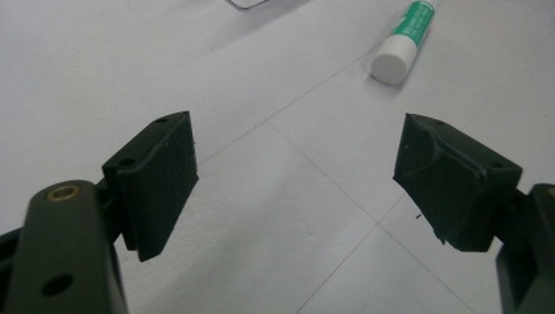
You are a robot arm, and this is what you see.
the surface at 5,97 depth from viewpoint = 181 mm.
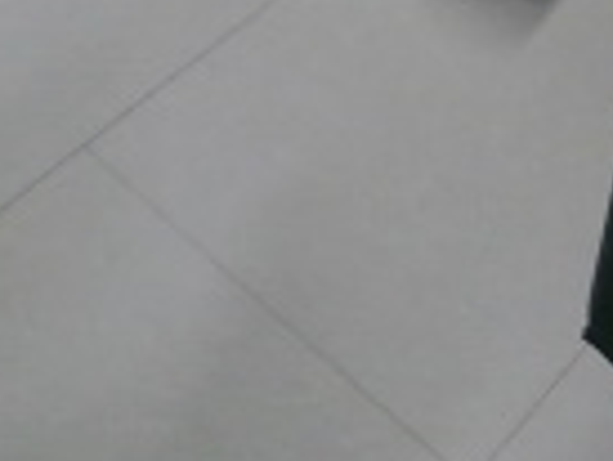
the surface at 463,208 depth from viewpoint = 186 mm.
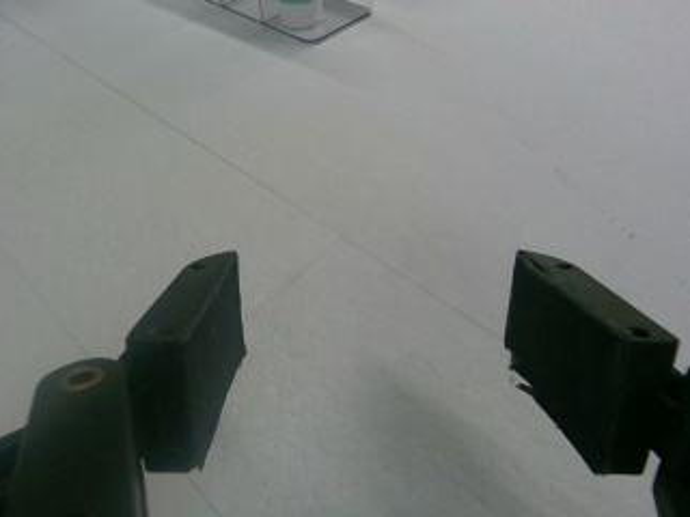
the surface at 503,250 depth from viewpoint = 176 mm.
